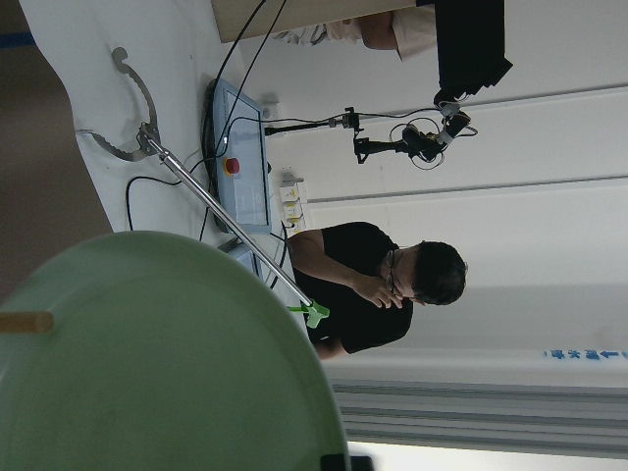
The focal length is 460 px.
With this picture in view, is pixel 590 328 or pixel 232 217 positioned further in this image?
pixel 590 328

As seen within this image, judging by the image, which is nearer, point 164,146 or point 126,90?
point 126,90

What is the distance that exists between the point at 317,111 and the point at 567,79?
3.835ft

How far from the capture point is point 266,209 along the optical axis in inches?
41.03

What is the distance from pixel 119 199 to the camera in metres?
0.62

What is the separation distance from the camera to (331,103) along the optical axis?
2.33 meters

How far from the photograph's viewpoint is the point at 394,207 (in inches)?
98.44

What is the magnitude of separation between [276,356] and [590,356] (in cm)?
256.0

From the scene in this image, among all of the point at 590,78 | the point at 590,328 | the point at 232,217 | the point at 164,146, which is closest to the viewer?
the point at 164,146

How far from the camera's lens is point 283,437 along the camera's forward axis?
18.8cm

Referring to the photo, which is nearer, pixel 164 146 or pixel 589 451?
pixel 589 451

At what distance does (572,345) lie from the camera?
256.5 cm

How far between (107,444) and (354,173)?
2.33 metres

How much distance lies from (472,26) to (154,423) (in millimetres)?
863

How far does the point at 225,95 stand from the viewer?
2.856ft

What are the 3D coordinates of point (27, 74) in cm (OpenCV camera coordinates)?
(-23.4, -13.4, 37.1)

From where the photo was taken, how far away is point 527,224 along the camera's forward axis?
7.789 feet

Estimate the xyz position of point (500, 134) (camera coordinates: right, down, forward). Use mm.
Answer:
(905, -502, 2217)

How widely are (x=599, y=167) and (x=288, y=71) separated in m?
1.58

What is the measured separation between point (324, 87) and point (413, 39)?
1.02 m

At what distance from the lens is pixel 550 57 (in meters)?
2.02

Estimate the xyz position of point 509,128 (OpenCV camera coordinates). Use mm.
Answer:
(939, -530, 2195)

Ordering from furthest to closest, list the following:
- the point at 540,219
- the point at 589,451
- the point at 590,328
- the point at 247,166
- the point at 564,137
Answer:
the point at 590,328 → the point at 540,219 → the point at 564,137 → the point at 247,166 → the point at 589,451
